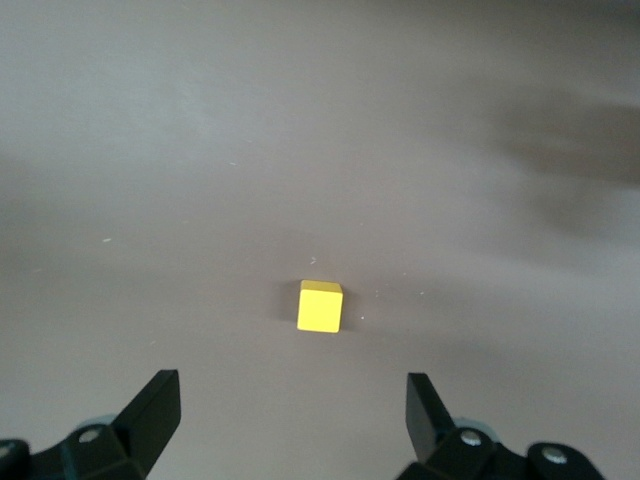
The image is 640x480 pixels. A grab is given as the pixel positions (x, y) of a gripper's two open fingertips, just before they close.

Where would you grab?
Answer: [[291, 300], [347, 306]]

